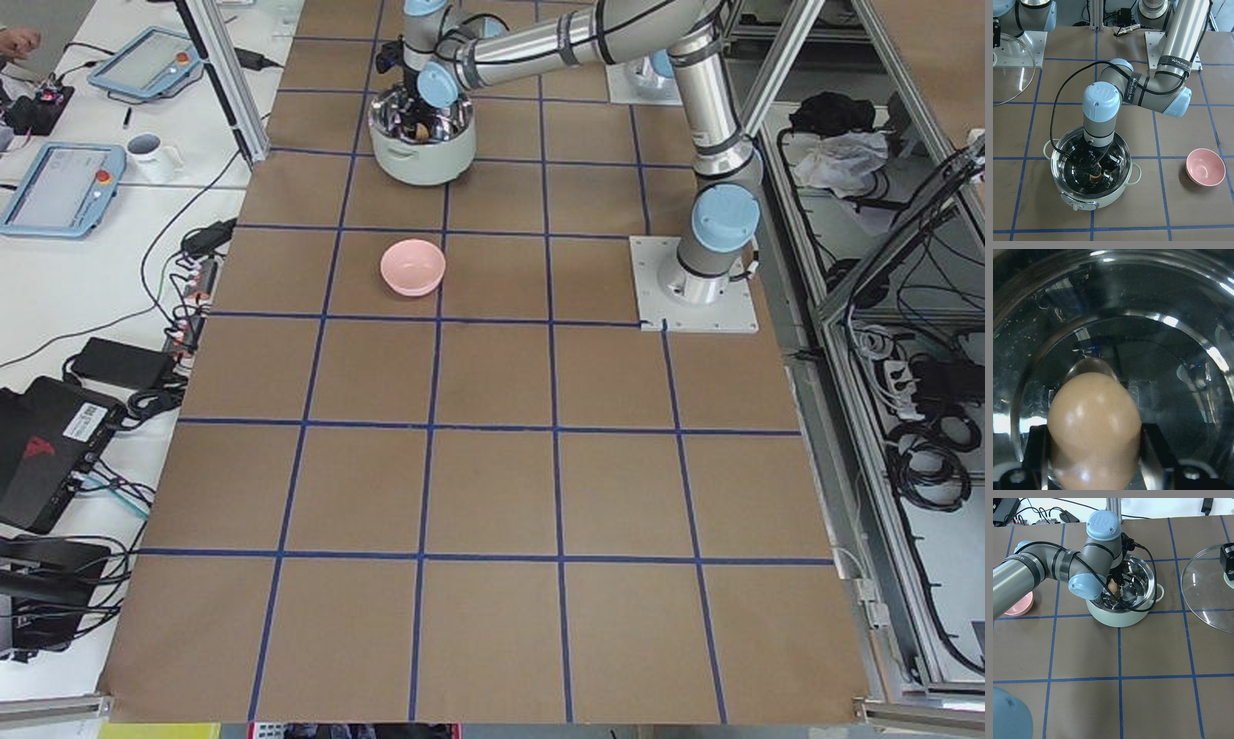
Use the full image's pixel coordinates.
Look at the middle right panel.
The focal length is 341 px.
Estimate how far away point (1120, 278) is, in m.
0.185
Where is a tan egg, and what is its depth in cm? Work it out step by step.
Position in the image: (1093, 432)
Edge pixels: (1048, 427), (1140, 427)
Size in pixels = 1140 - 1048 = 92 px
Actual size: about 3.8 cm
Depth = focal length * actual size / size in pixels = 341 * 3.8 / 92 = 14.1 cm
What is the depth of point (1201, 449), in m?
0.193
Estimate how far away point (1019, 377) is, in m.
0.193
